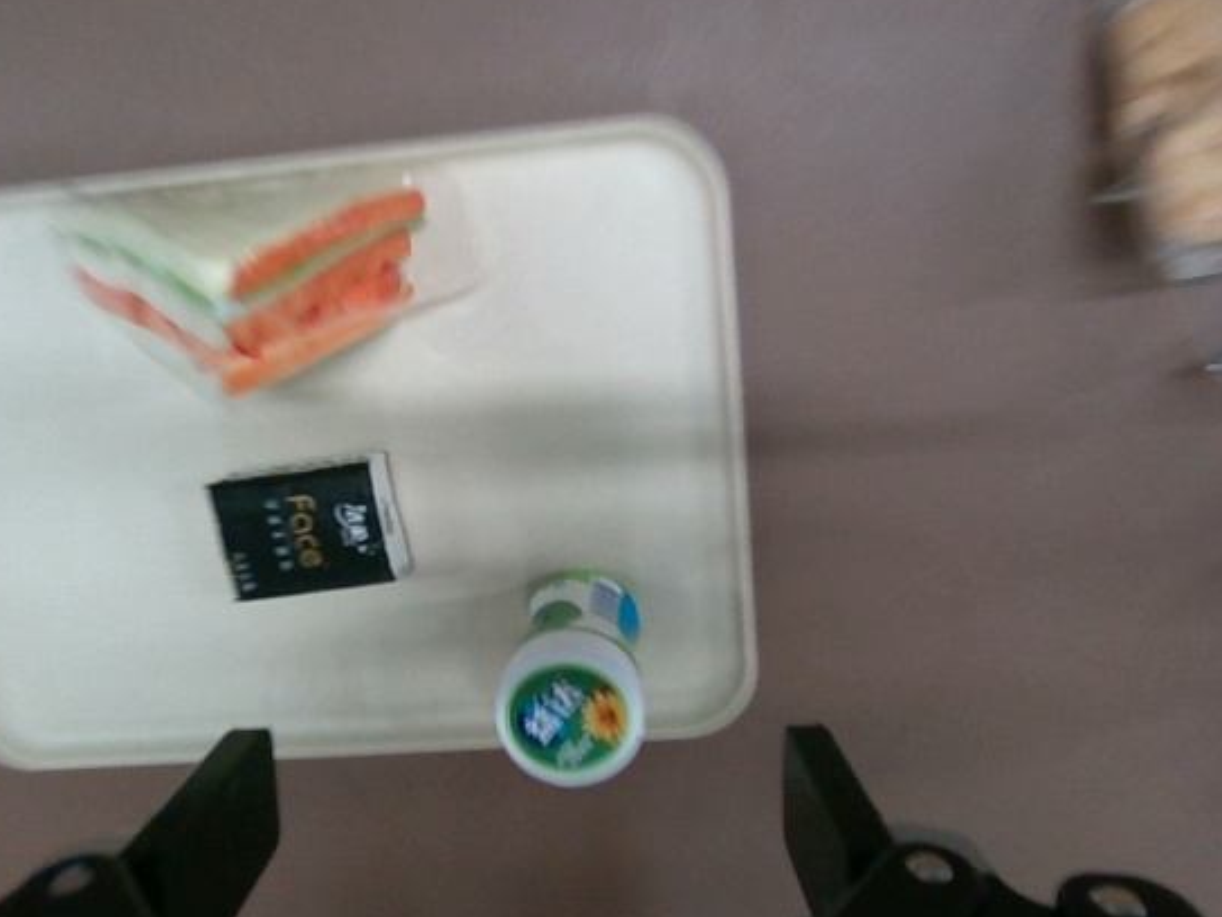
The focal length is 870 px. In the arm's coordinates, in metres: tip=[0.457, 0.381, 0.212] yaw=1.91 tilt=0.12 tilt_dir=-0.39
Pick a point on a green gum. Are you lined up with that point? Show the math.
Green gum: pixel (571, 702)
Spot straight below the gripper: (613, 446)
Offset right in the image ≈ -0.011 m
Offset up in the image ≈ -0.073 m
Image right, in the arm's axes = (cos(yaw), sin(yaw)) = (cos(1.91), sin(1.91)) = (-0.333, 0.943)
Image up, in the arm's axes = (-sin(yaw), cos(yaw)) = (-0.943, -0.333)
Move = offset right · image right + offset up · image up = -0.011 · (-0.333, 0.943) + (-0.073) · (-0.943, -0.333) = (0.073, 0.014) m
New position = tip + move = (0.457, 0.381) + (0.073, 0.014) = (0.530, 0.395) m
Length of the move = √(0.073² + 0.014²) = 0.074 m
Lined up (within 0.02 m)? 0.074 ≥ 0.02, so no
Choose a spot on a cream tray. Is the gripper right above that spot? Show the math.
Cream tray: pixel (46, 574)
Spot straight below the gripper: (613, 446)
Offset right in the image ≈ -0.269 m
Offset up in the image ≈ -0.058 m
Image right, in the arm's axes = (cos(yaw), sin(yaw)) = (cos(1.91), sin(1.91)) = (-0.333, 0.943)
Image up, in the arm's axes = (-sin(yaw), cos(yaw)) = (-0.943, -0.333)
Move = offset right · image right + offset up · image up = -0.269 · (-0.333, 0.943) + (-0.058) · (-0.943, -0.333) = (0.144, -0.234) m
New position = tip + move = (0.457, 0.381) + (0.144, -0.234) = (0.601, 0.147) m
Length of the move = √(0.144² + (-0.234)²) = 0.275 m
Lined up (within 0.02 m)? 0.275 ≥ 0.02, so no
